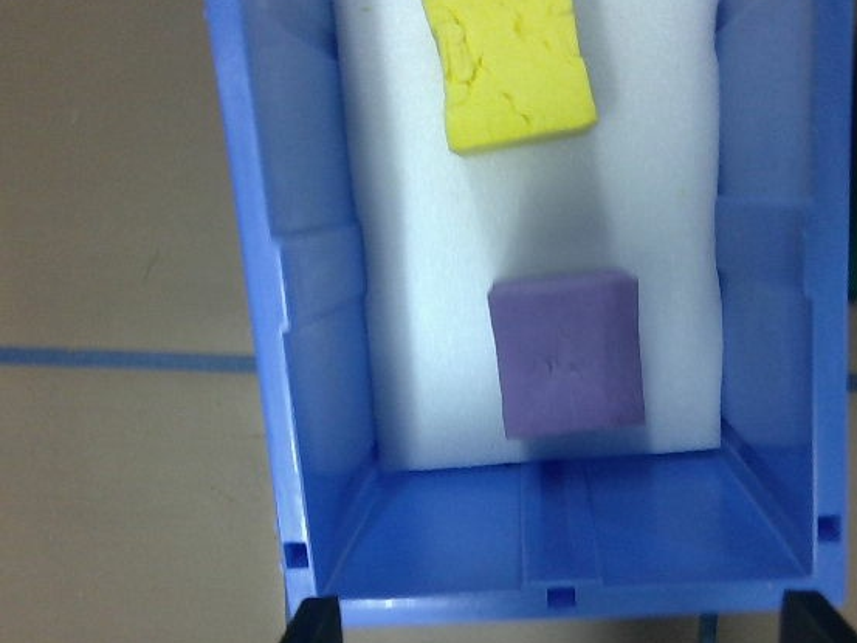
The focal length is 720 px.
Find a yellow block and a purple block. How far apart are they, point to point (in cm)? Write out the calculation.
Yellow block: pixel (507, 58), depth ≈ 27.3 cm
Purple block: pixel (569, 354), depth ≈ 29.3 cm
Offset across the image ≈ 11.6 cm
Depth offset = 29.3 - 27.3 = 2.0 cm
Straight-line distance = √(offset across the image² + depth offset²) = √(11.6² + 2.0²) = 11.8 cm
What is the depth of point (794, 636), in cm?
13.5
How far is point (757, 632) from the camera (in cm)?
41.4
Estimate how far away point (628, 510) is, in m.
0.314
